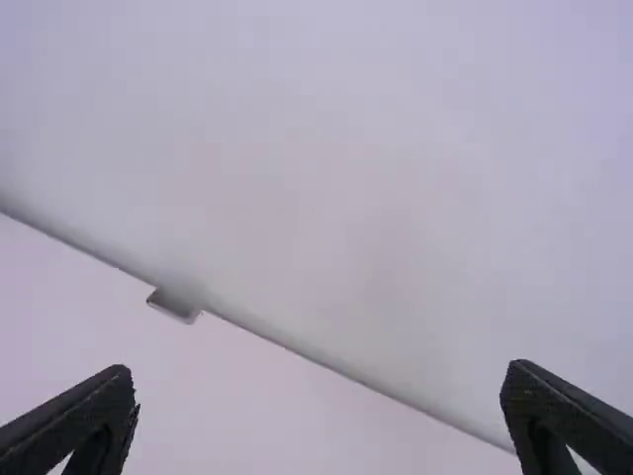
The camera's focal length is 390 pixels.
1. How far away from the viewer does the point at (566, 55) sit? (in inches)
Roughly 11 in
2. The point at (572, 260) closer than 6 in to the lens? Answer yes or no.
No
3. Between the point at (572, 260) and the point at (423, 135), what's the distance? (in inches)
Roughly 8 in
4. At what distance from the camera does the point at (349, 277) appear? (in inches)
Roughly 18 in
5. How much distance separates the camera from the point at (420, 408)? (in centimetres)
Roughly 54 cm
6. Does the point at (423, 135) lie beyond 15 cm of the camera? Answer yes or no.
Yes
